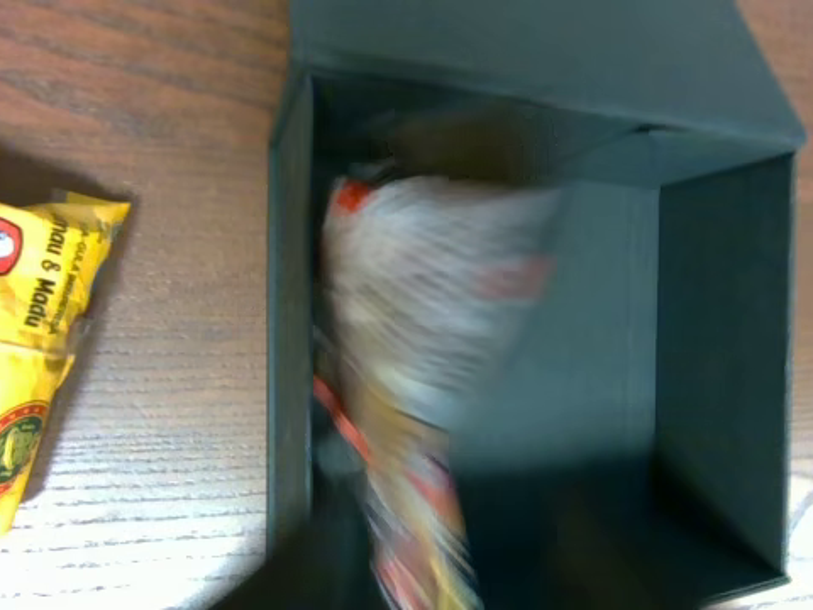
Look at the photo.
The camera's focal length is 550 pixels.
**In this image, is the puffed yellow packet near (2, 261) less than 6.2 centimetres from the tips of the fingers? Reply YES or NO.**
NO

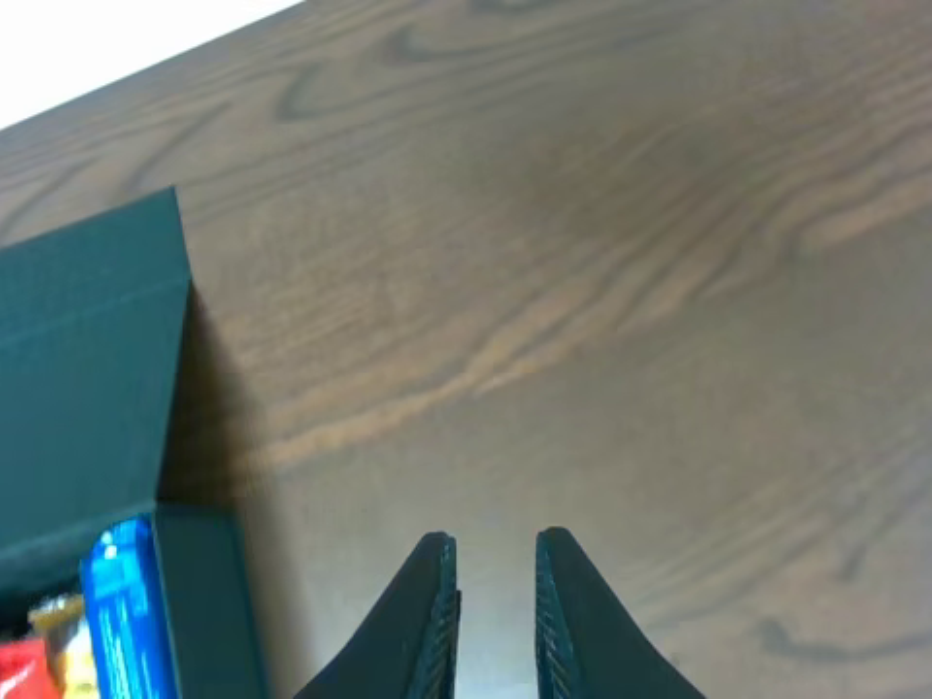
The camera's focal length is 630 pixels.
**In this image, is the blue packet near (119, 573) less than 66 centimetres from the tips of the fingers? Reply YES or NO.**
YES

